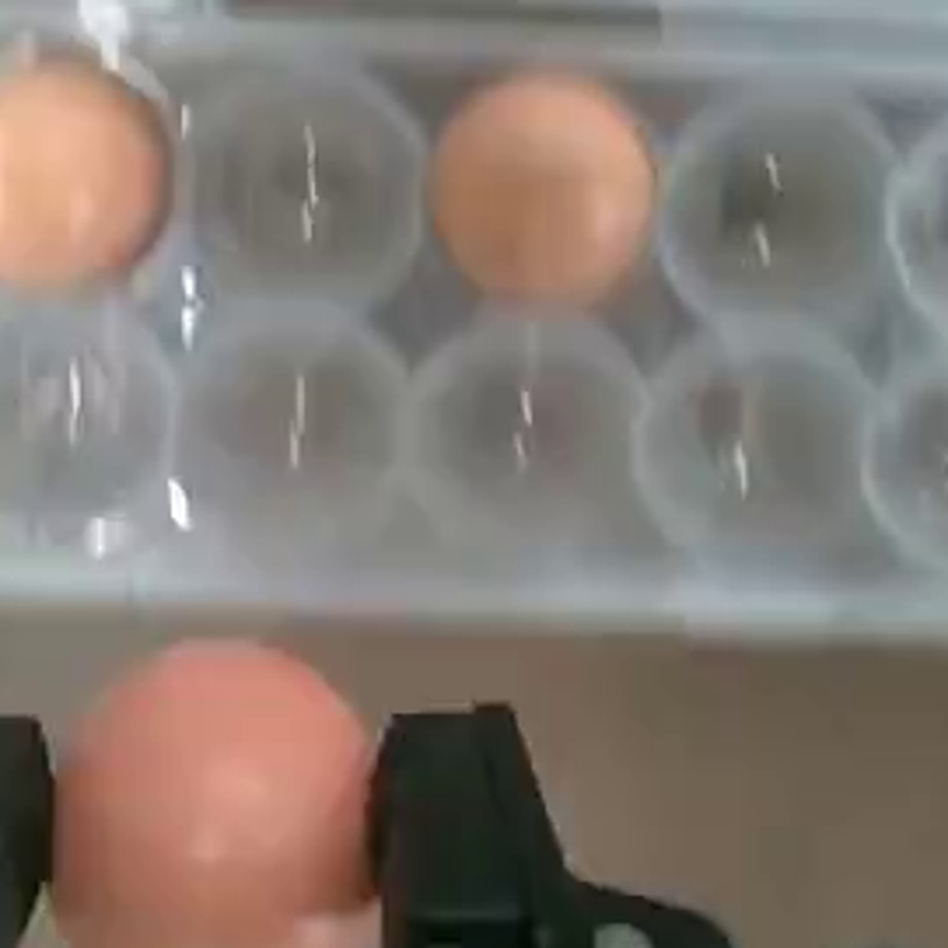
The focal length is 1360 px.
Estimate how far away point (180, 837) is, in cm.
12.2
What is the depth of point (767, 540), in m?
0.278
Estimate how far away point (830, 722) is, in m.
0.312
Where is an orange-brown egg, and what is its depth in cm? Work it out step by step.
Pixel: (50, 162)
Edges: (43, 61), (43, 288)
Span in pixels = 288 - 61 = 227 px
True span ≈ 4.2 cm
Distance from the camera = focal length · true span / span in pixels = 1360 · 4.2 / 227 = 25.2 cm
